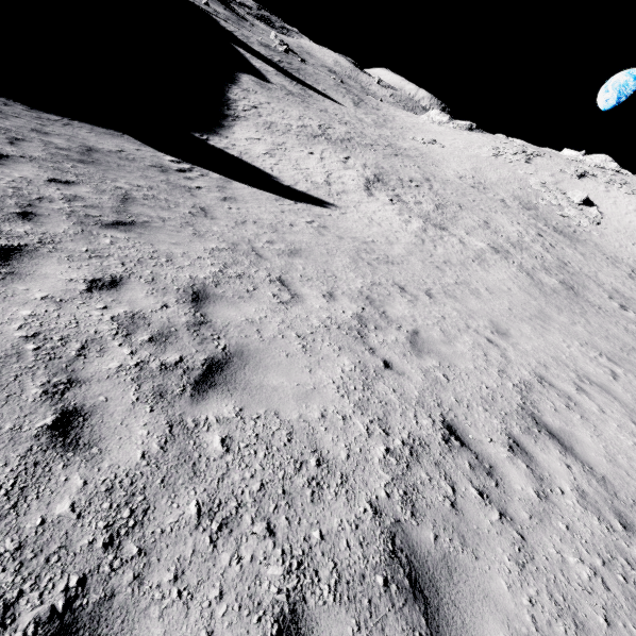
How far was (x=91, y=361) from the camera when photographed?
3.06 metres

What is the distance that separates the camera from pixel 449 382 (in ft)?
18.5

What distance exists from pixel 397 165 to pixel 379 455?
31.7 meters

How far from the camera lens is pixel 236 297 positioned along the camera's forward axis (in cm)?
546

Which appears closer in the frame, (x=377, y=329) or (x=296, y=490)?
(x=296, y=490)

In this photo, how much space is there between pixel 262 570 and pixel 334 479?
0.99 m

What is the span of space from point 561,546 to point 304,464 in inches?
108

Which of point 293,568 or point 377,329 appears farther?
point 377,329

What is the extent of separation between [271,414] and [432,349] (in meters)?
4.19

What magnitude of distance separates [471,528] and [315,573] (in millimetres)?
1689

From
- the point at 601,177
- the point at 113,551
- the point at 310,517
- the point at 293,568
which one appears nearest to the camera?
the point at 113,551

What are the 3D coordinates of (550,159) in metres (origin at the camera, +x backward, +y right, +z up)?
(-49.72, 34.36, 23.54)

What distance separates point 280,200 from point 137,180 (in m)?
6.28

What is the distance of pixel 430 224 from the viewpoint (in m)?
19.5

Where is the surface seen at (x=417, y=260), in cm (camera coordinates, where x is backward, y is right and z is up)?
(-1342, 394, 231)

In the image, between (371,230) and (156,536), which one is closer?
(156,536)

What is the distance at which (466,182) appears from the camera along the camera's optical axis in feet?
118

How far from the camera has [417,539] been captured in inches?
110

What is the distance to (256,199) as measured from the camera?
1324 cm

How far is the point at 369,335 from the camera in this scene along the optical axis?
6.20 meters

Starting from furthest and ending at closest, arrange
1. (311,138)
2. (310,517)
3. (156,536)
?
(311,138), (310,517), (156,536)

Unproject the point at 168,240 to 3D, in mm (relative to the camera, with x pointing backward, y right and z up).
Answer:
(-6444, -2831, 1466)

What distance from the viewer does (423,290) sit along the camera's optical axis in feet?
33.3
